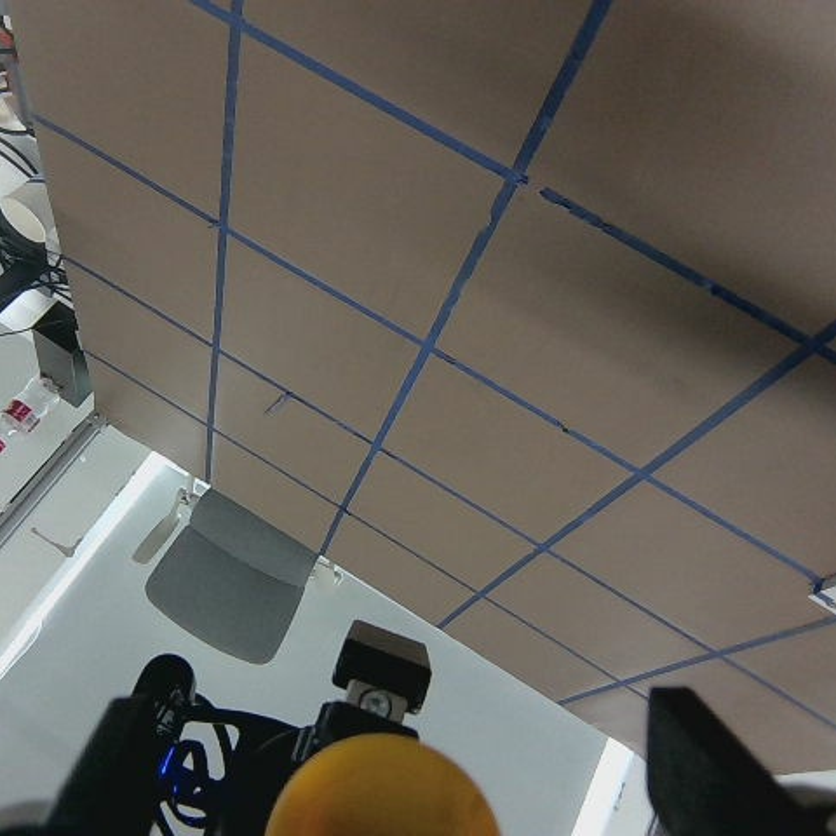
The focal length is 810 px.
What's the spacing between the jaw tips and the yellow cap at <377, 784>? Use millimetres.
My estimate: 16 millimetres.
